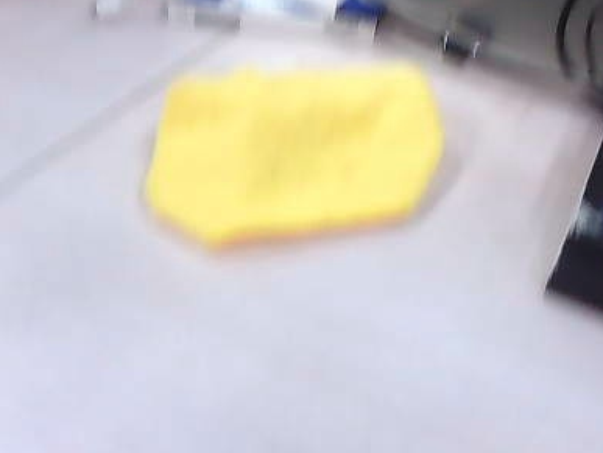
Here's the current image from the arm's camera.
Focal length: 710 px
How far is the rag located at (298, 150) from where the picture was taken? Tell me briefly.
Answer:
Roughly 46.0 cm from the viewpoint.
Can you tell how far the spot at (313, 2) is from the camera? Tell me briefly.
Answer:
Around 62.4 cm.
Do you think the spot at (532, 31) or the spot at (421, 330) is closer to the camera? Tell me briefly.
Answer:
The spot at (421, 330) is closer.
